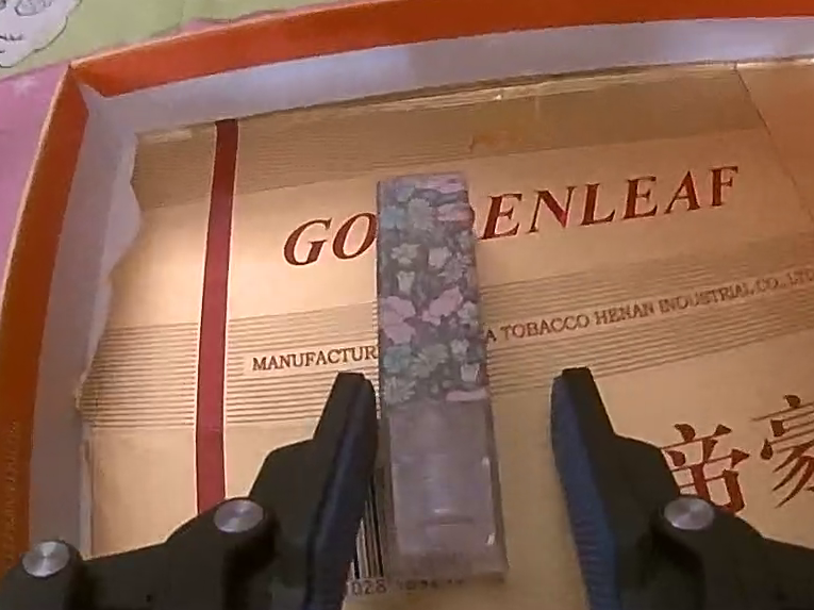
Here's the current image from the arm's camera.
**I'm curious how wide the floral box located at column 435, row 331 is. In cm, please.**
1.9cm

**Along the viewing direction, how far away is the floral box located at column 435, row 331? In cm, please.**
11.5cm

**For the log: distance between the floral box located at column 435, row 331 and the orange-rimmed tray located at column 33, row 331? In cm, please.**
8.7cm

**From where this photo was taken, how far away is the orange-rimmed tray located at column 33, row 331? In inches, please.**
4.5in

